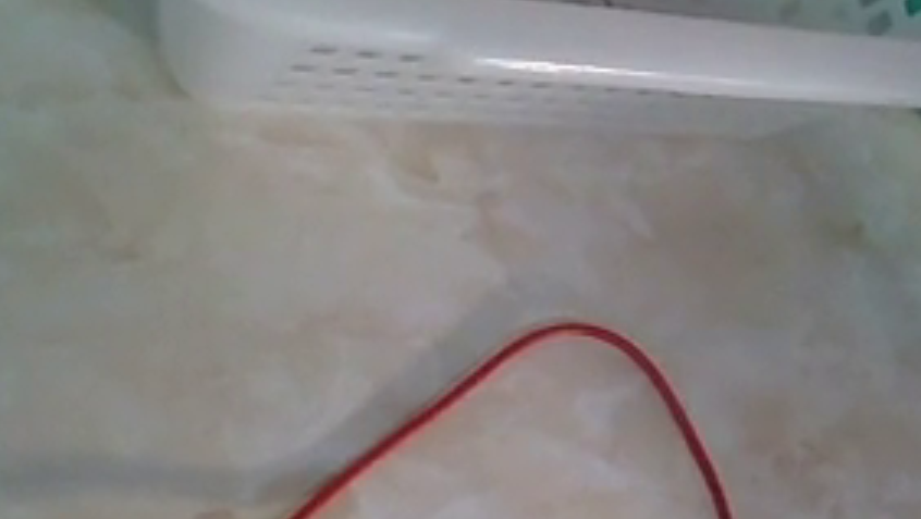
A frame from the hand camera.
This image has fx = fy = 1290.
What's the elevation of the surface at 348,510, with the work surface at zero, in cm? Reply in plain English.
The surface at 348,510 is 0cm above the work surface.
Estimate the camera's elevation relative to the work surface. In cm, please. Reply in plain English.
The camera is 30cm above the work surface.
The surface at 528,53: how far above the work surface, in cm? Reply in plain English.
Measured up from the work surface, the surface at 528,53 is at 10cm.
